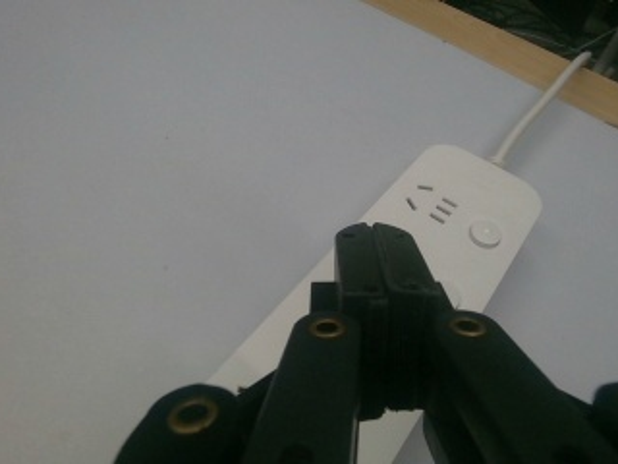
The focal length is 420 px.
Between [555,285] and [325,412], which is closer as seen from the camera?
[325,412]

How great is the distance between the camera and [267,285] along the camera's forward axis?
0.683 feet

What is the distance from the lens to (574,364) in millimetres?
189

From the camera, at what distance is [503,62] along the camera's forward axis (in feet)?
1.08

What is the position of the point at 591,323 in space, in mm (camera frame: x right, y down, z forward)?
(140, 45, 201)

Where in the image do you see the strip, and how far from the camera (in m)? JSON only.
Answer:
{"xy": [454, 223], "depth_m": 0.193}

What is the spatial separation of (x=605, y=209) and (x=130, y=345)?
0.27 meters

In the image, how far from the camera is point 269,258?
21.7cm

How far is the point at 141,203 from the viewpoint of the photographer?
235 mm

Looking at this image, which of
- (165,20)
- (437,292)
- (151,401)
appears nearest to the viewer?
(437,292)

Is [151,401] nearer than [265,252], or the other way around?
[151,401]

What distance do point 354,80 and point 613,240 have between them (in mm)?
198

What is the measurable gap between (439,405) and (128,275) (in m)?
0.18

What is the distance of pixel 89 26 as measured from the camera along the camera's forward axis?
0.34 m

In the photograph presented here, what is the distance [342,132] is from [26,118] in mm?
203

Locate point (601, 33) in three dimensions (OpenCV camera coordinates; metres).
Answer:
(0.988, -0.669, 1.370)

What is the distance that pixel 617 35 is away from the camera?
120.5 centimetres

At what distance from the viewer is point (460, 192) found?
0.672 feet
